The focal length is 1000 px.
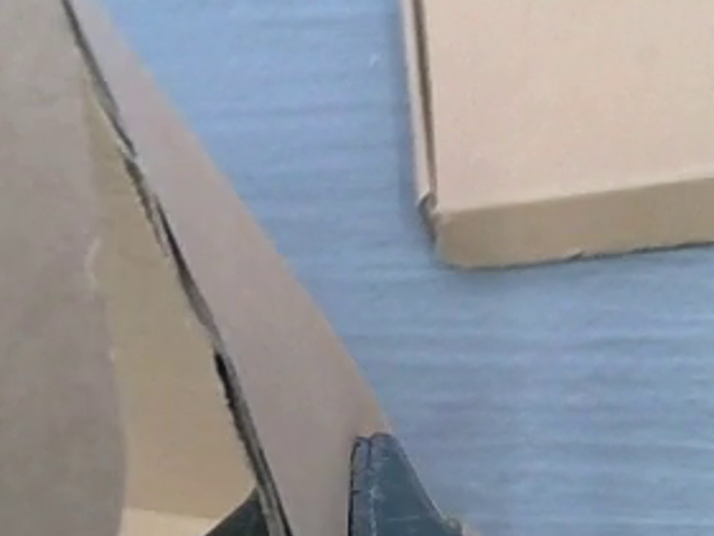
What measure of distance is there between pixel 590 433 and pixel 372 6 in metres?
0.213

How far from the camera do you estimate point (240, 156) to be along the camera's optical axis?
41.7 centimetres

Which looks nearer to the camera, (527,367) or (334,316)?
(527,367)

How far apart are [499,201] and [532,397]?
0.225 feet

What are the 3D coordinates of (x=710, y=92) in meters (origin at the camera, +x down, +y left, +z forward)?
(-0.060, -0.122, 0.347)

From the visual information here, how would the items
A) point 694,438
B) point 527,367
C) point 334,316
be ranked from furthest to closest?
point 334,316 → point 527,367 → point 694,438

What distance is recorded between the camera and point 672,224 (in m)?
0.347

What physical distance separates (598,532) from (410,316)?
0.102m

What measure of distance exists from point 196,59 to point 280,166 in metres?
0.074

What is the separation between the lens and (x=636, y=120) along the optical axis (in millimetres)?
347

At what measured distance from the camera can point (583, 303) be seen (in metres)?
0.356

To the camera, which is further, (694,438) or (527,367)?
(527,367)

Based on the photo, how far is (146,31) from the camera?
460mm

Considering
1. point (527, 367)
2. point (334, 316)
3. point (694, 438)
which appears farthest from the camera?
point (334, 316)

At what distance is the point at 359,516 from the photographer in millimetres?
105

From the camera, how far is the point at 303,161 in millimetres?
409

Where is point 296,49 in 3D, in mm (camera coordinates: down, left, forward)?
(-94, 26, 437)

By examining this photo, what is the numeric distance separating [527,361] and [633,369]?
37 mm

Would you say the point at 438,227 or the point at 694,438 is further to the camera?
the point at 438,227

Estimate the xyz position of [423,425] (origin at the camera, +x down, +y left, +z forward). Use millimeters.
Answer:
(55, -23, 346)

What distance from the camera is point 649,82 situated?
1.160ft

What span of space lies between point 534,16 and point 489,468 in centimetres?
16.9

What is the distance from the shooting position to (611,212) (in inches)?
13.52
